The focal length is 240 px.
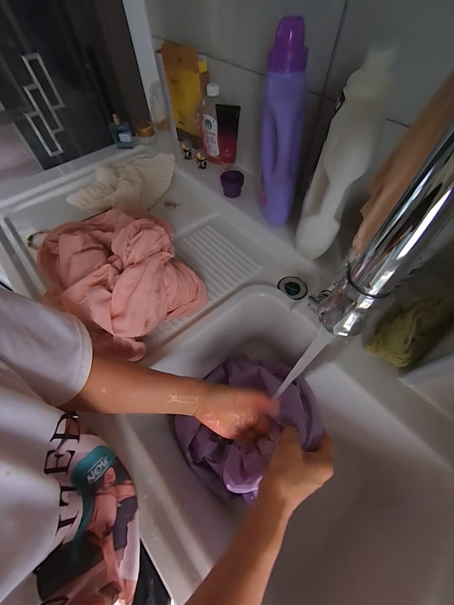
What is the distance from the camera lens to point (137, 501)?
0.301 m

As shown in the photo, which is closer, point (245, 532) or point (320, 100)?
point (245, 532)

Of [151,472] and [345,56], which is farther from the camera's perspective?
[345,56]

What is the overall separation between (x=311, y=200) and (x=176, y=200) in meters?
0.397

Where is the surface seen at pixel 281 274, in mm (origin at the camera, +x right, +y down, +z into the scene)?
(125, -65, 552)

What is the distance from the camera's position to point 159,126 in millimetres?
812

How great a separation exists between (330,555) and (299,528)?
76 mm

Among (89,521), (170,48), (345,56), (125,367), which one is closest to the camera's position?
(89,521)

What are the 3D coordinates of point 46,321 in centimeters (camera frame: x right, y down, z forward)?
(-19.5, 2.1, 25.9)

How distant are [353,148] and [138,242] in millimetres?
320

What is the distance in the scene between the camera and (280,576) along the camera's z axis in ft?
1.343

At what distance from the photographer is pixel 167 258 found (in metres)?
0.397

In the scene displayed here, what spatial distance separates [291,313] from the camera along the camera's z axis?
1.562 feet

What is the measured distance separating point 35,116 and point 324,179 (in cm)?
79.3

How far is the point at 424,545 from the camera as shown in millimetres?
308

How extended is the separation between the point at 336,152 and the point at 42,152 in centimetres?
85.6

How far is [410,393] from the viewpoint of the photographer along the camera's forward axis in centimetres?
36.7

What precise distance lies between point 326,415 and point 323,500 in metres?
0.165

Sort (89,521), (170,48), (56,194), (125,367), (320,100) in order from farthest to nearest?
1. (56,194)
2. (170,48)
3. (320,100)
4. (125,367)
5. (89,521)

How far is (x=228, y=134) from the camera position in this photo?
602 mm

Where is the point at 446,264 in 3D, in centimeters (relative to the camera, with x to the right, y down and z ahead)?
(38.3, -6.6, 41.4)

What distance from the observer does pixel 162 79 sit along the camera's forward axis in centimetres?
68.3

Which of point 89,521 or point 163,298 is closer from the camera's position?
point 89,521
